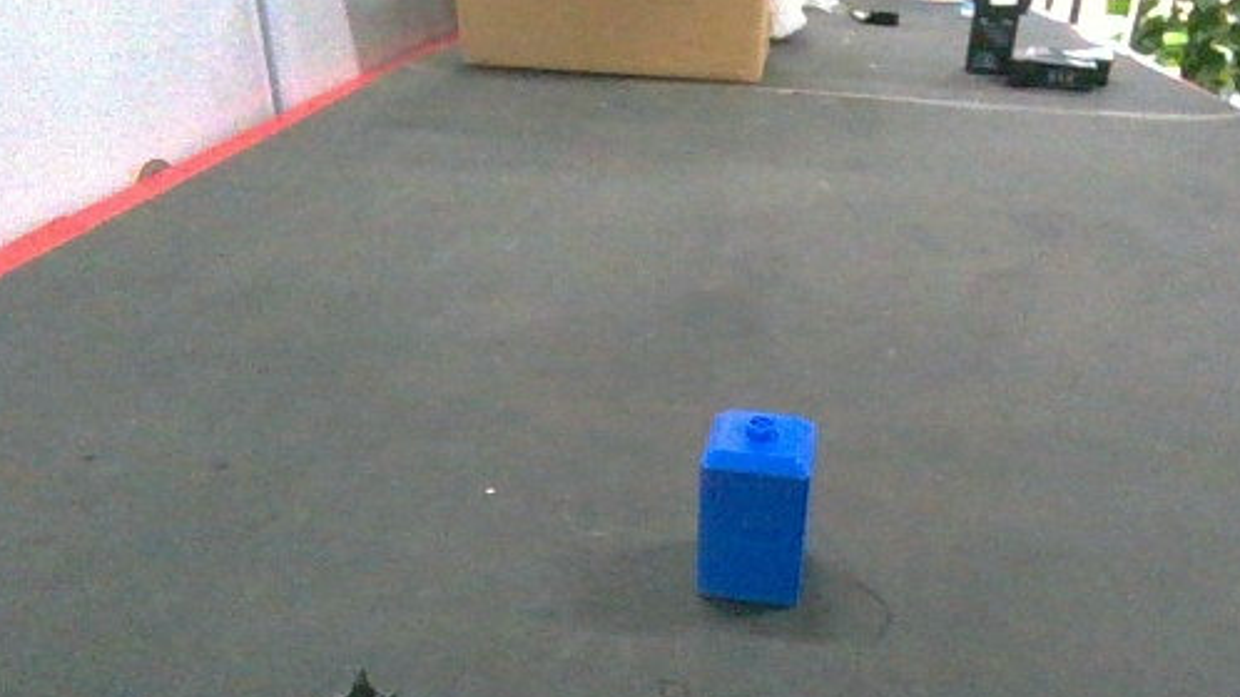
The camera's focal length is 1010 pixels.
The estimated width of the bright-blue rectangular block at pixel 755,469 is 44 millimeters.
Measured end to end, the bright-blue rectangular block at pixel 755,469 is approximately 83 millimeters.
